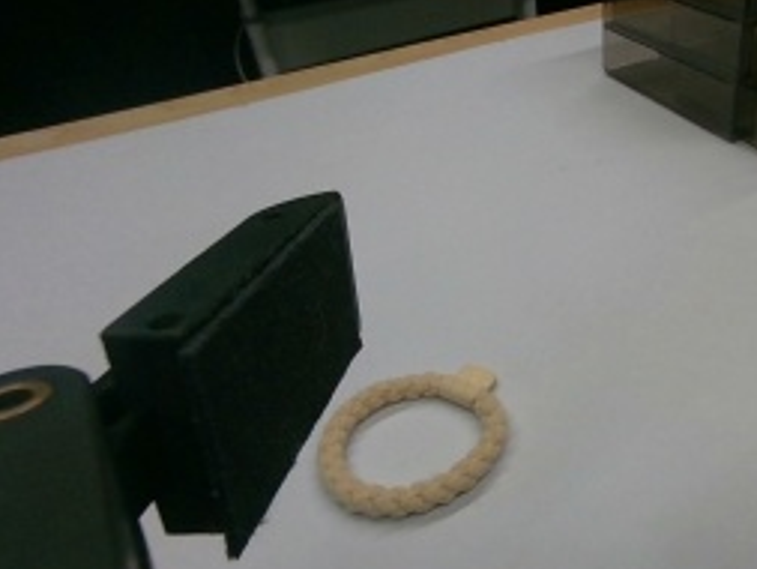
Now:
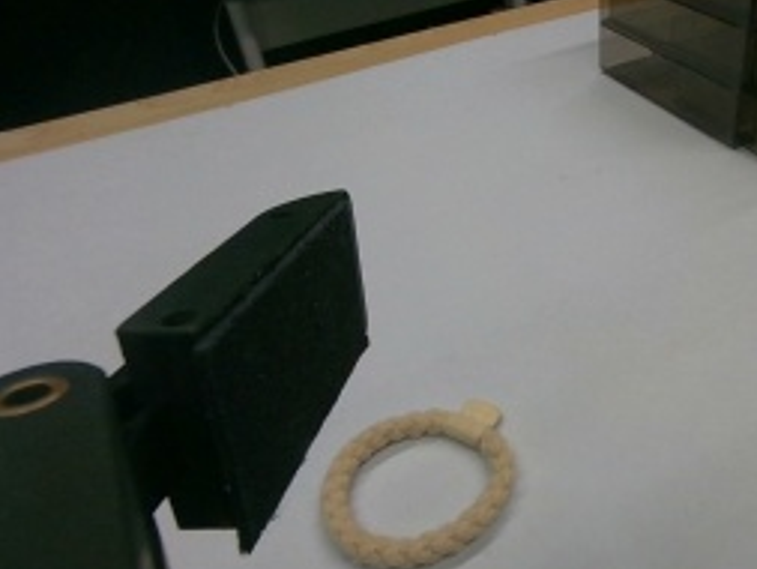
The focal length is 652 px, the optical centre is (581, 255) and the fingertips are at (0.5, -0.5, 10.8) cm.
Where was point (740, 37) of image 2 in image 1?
[736, 32]
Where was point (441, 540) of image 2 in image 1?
[433, 489]
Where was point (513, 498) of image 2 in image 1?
[505, 455]
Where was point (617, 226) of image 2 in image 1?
[616, 213]
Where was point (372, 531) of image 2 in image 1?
[366, 480]
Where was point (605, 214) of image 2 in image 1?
[604, 202]
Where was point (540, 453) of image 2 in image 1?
[533, 416]
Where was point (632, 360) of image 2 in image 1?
[627, 335]
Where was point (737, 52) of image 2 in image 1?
[734, 47]
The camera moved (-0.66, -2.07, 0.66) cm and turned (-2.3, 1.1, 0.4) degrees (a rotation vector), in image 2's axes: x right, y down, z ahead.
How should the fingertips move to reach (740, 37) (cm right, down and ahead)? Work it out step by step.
In image 1: (736, 32)
Lens distortion: small
With the camera's turn undone = (736, 32) rotated by (2.3, -1.1, -0.4) degrees = (723, 2)
Shift in y = 2 - 37 = -35 px
Pixels from centre = 2 - 255 = -253 px
Depth = (focal length · move down - pixels from centre · move ahead) / shift = (652 · (-2.07) - (-253) · 0.66) / (-35) = (-1349.64 - (-166.98)) / (-35) = -1182.66 / (-35) = 33.8 cm
Right of the camera = (x - centre x) · depth / focal length = (740 - 581) · 33.8 / 652 = 8.2 cm
Down from the camera = (y - centre y) · depth / focal length = (37 - 255) · 33.8 / 652 = -11.3 cm
Offset = (right, down, depth) - fingertips = (8.2, -11.3, 33.8) - (0.5, -0.5, 10.8) = (7.7, -10.8, 23.0) cm
Between the fingers? no
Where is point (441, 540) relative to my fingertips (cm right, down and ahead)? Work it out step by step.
In image 1: (433, 489)
Lens distortion: small
With the camera's turn undone = (433, 489) rotated by (2.3, -1.1, -0.4) degrees = (423, 462)
Shift in y = 462 - 540 = -78 px
Pixels from centre = 462 - 255 = 207 px
Depth = (focal length · move down - pixels from centre · move ahead) / shift = (652 · (-2.07) - 207 · 0.66) / (-78) = (-1349.64 - 136.62) / (-78) = -1486.26 / (-78) = 19.1 cm
Right of the camera = (x - centre x) · depth / focal length = (441 - 581) · 19.1 / 652 = -4.1 cm
Down from the camera = (y - centre y) · depth / focal length = (540 - 255) · 19.1 / 652 = 8.3 cm
Offset = (right, down, depth) - fingertips = (-4.1, 8.3, 19.1) - (0.5, -0.5, 10.8) = (-4.6, 8.8, 8.3) cm
Between the fingers? no
